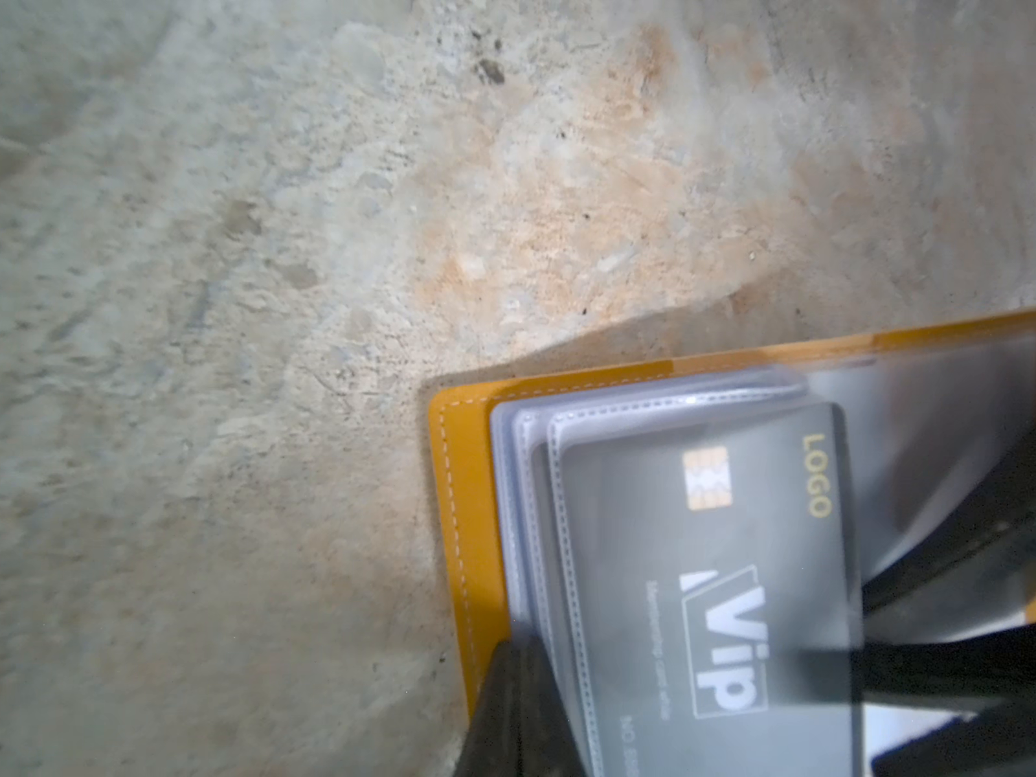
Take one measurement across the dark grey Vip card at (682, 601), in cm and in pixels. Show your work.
True span ≈ 5.6 cm
Edges: (578, 612), (857, 585)
Span in pixels = √((857 - 578)² + (612 - 585)²) = 280 px
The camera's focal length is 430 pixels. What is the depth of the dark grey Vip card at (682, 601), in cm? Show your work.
Depth = focal length × true span / span in pixels = 430 × 5.6 / 280 = 8.6 cm
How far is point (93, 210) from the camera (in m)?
0.075
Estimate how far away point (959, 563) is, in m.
0.081
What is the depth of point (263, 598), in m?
0.084
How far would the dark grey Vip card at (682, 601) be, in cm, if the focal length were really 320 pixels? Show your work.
Depth = focal length × true span / span in pixels = 320 × 5.6 / 280 = 6.4 cm
